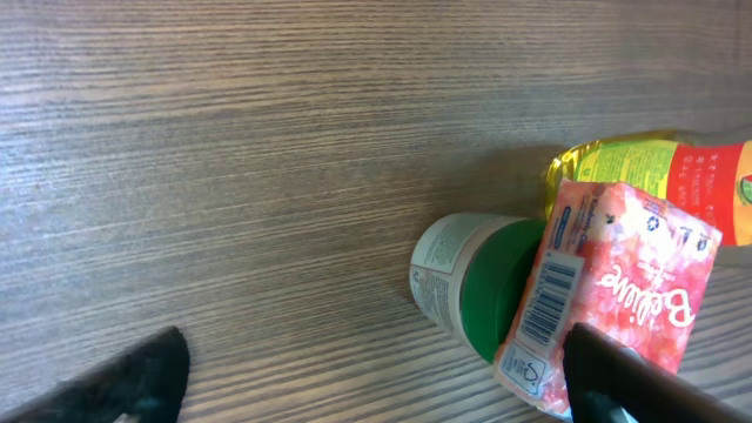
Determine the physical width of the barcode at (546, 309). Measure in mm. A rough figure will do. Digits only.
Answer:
12
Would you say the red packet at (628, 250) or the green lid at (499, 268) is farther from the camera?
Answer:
green lid
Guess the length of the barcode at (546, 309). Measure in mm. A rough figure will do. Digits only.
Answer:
30
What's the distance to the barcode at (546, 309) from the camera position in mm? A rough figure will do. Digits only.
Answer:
121
